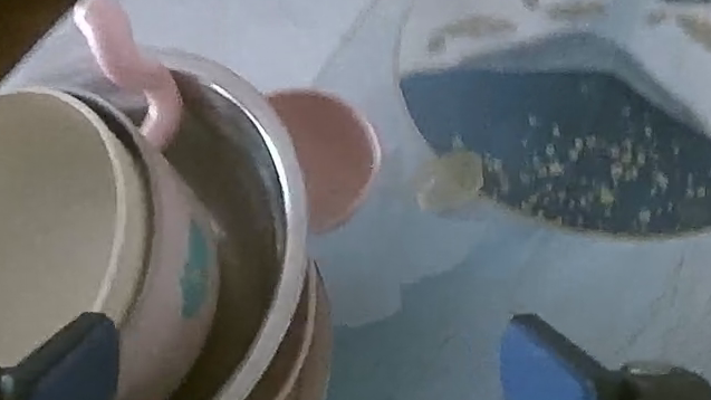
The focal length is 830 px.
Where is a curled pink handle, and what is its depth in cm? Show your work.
Pixel: (118, 56)
Edge pixels: (88, 0), (176, 132)
Span in the image = sqrt((176 - 88)**2 + (132 - 0)**2) = 159 px
Real span ~ 6.0 cm
Distance from the camera = focal length * real span / span in the image = 830 * 6.0 / 159 = 31.3 cm
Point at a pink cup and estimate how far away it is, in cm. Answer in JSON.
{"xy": [174, 257], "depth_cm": 25.8}
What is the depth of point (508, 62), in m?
0.444
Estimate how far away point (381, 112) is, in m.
0.435
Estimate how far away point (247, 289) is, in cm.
28.3
